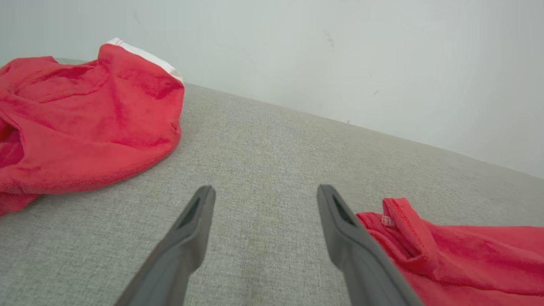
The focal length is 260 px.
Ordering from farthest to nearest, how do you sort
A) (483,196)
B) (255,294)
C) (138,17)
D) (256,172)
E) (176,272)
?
(138,17) > (483,196) > (256,172) > (255,294) > (176,272)

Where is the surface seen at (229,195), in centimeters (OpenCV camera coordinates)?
(-3.2, 3.2, 19.1)

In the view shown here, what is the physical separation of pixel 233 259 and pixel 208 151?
4.07 inches

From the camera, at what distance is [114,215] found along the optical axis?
0.506 feet

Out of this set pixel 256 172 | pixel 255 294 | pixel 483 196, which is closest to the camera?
pixel 255 294

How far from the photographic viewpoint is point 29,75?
0.18 meters

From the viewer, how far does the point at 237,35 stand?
56.3 centimetres

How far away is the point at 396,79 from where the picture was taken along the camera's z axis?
631 millimetres

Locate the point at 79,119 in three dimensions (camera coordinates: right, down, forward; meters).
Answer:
(-0.137, -0.024, 0.173)

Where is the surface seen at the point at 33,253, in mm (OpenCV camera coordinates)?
(-128, 54, 126)

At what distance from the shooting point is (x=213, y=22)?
21.45 inches

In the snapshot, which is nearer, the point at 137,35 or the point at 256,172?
the point at 256,172

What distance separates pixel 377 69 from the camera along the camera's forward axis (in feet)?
2.02

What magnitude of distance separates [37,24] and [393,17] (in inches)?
30.95

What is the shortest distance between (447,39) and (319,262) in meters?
0.64

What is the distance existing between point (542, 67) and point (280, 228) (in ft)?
2.71

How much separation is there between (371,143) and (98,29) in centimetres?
61.3

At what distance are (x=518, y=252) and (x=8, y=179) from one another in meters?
0.33

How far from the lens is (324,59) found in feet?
1.97

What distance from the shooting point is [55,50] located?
1.837 ft

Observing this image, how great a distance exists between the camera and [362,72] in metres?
0.62

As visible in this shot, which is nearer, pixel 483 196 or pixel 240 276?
pixel 240 276

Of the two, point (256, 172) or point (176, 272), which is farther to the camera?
point (256, 172)
